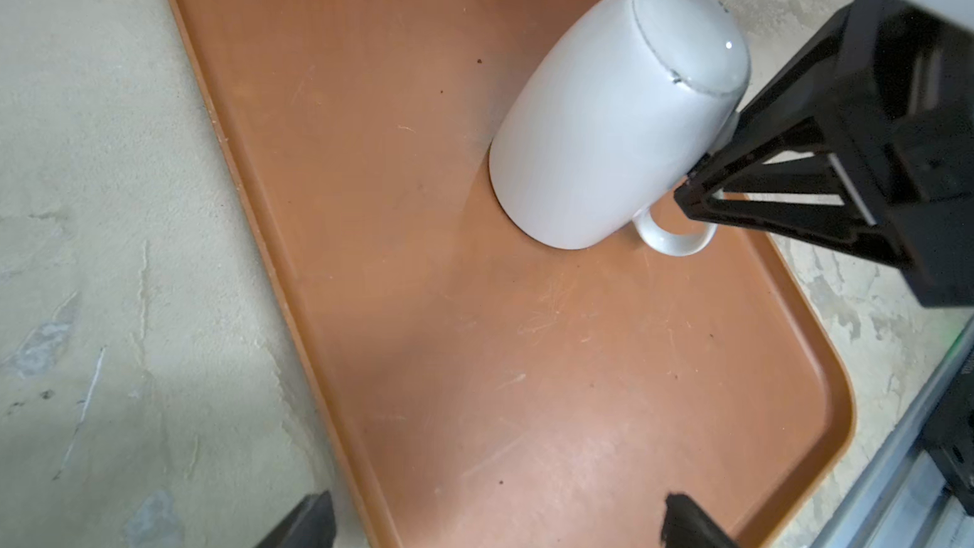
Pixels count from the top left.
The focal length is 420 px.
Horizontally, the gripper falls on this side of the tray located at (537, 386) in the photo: left
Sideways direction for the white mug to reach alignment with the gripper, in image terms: left.
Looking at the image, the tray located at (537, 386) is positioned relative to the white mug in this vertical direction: down.
